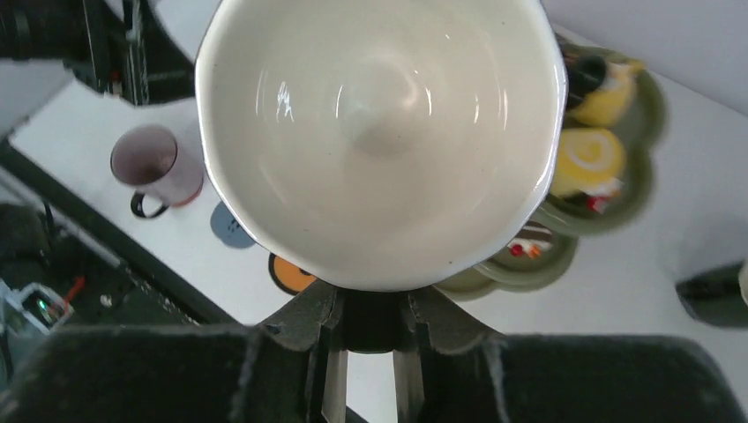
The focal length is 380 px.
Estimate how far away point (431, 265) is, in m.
0.096
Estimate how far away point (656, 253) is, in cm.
53.7
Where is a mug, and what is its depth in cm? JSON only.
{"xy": [154, 166], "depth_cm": 54.9}
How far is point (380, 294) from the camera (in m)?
0.106
